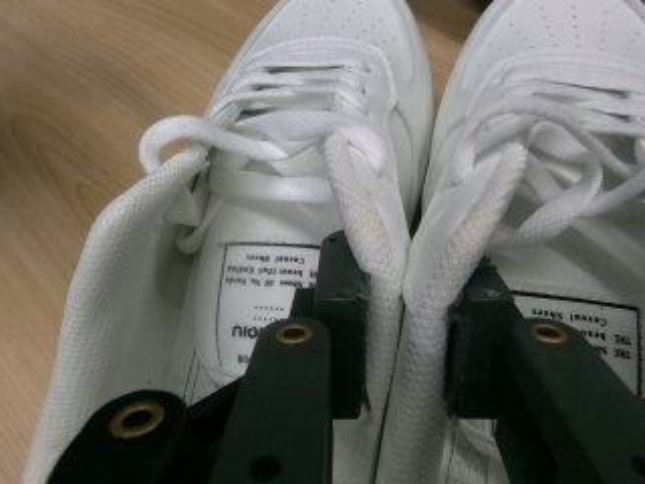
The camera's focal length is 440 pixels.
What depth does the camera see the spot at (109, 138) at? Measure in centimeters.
26.8 centimeters or so.

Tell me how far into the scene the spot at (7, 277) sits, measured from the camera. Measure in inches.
The depth is 9.4 inches.

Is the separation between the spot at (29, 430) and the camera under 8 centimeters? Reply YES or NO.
NO

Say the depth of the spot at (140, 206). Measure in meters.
It's roughly 0.101 meters from the lens.

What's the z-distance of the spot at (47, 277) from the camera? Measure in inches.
It's 9.1 inches away.

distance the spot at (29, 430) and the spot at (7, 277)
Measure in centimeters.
Approximately 8.3 centimeters.

